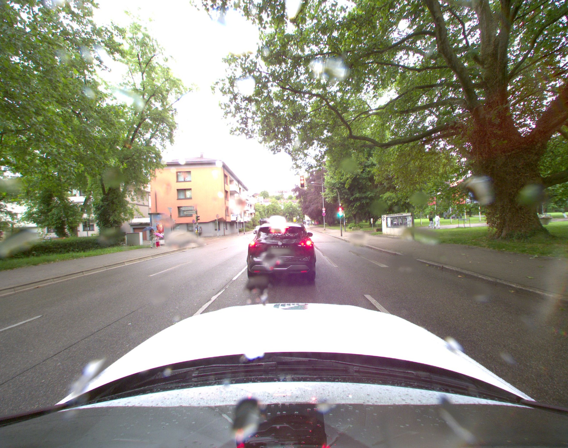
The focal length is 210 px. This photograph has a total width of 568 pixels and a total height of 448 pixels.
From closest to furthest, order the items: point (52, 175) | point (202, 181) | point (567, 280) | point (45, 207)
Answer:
point (567, 280)
point (52, 175)
point (45, 207)
point (202, 181)

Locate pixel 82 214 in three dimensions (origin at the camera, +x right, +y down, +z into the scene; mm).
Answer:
(-20061, -799, 20747)

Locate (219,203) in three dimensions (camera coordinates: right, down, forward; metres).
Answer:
(-11.00, -3.04, 33.90)

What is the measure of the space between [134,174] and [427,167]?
72.1ft

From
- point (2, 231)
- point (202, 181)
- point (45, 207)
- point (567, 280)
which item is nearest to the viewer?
point (567, 280)

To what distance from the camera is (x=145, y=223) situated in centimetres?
3366

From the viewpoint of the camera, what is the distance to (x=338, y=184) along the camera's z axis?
31789mm

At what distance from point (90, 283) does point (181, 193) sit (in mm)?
30572

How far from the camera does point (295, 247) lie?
17.2 ft

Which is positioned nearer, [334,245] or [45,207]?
[334,245]

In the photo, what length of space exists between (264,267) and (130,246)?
18.8 metres

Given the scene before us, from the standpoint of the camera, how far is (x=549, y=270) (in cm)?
526

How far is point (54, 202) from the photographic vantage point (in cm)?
1897

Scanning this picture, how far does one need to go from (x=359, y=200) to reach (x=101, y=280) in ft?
102

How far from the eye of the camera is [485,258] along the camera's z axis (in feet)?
23.8

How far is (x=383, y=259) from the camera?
8.85 meters

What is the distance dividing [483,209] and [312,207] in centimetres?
4513

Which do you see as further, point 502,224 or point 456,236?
point 456,236

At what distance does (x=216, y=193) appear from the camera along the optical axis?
33.9 m

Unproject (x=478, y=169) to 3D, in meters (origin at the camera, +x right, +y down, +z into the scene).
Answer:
(8.10, -2.24, 9.02)

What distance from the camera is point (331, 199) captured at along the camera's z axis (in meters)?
31.9

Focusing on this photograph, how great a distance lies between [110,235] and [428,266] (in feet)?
71.9

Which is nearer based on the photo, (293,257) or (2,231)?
(293,257)
